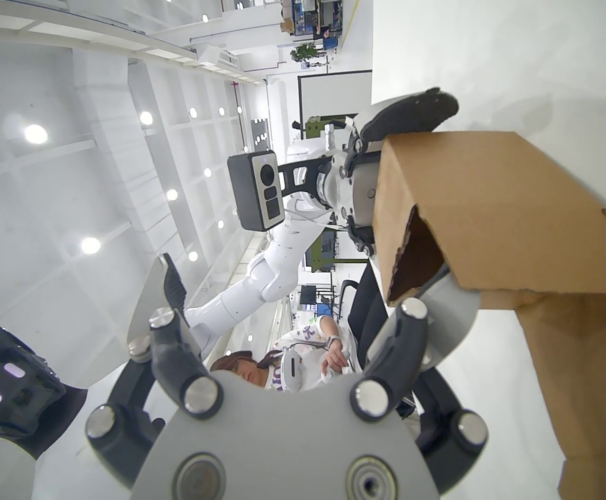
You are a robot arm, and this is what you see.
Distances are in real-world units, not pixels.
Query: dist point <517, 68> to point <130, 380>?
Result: About 0.248 m.
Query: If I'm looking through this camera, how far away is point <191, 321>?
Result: About 0.545 m.
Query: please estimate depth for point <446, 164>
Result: Roughly 0.114 m.
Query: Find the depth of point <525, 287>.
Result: It's about 0.071 m away.
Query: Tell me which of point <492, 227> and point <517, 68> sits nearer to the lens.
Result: Point <492, 227> is the nearer one.
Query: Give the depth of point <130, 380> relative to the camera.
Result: About 0.068 m.
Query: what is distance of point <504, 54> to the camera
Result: Maybe 0.132 m.
